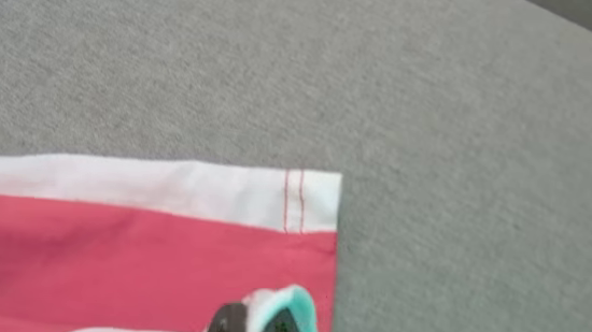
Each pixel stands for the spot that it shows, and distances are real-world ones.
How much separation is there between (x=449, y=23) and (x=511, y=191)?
83 millimetres

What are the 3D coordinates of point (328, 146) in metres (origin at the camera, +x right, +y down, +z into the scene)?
(0.013, -0.007, 0.215)

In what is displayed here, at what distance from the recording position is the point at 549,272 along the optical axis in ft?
0.665

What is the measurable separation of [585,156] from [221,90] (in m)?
0.150

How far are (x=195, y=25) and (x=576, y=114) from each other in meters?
0.166

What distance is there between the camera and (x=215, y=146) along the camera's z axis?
0.681ft

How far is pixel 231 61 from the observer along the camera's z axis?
0.228m

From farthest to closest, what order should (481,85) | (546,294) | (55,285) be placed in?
(481,85)
(546,294)
(55,285)

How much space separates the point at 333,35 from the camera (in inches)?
9.51

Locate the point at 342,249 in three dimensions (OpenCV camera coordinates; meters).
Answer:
(0.017, 0.031, 0.196)

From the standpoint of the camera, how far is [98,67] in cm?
21.7

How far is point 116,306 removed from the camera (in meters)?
0.165

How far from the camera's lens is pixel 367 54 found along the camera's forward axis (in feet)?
0.785

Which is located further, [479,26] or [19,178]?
[479,26]

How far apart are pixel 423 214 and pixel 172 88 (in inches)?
4.39

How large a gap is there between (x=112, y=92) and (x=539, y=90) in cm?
17.9

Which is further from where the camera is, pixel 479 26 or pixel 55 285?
pixel 479 26

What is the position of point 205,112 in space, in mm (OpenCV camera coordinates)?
(-37, -21, 214)

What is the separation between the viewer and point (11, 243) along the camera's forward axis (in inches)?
6.56

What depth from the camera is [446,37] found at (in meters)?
0.248

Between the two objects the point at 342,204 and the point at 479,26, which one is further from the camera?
the point at 479,26

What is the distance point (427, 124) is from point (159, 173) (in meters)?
0.110

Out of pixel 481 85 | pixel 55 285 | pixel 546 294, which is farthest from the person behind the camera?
pixel 481 85
